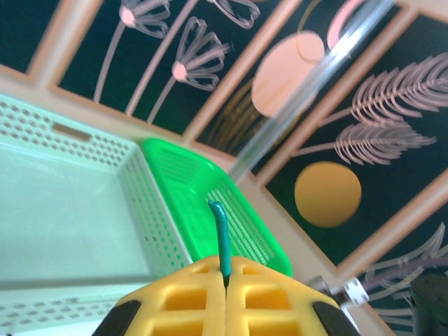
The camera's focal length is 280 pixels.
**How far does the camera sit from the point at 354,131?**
about 74.3 cm

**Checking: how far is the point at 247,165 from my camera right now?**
about 90.7 cm

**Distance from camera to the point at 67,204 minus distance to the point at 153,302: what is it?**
about 37.0 cm

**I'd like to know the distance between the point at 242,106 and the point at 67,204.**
about 49.5 cm

